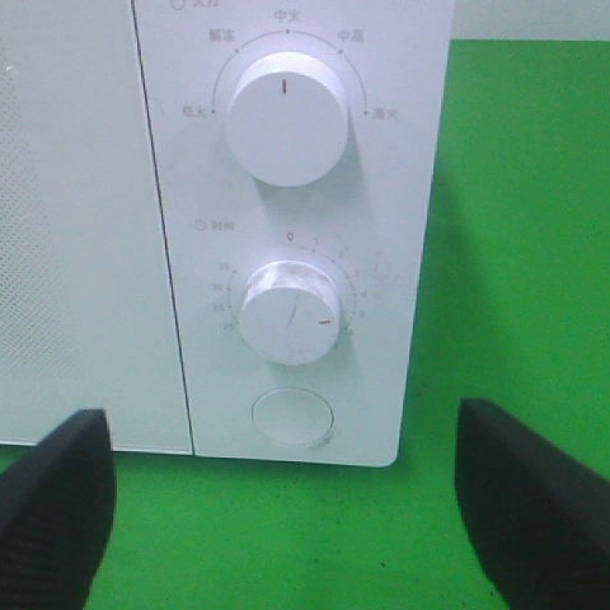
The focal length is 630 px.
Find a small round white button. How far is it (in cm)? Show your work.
Position in the image: (294, 417)
Endpoints: (251, 415), (333, 420)
Size in pixels = √((333 - 251)² + (420 - 415)²) = 82 px
True size ≈ 3.5 cm
Distance from the camera = focal length × true size / size in pixels = 630 × 3.5 / 82 = 26.9 cm
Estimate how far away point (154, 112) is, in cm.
20.3
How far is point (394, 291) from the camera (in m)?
0.233
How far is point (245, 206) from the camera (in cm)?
21.8
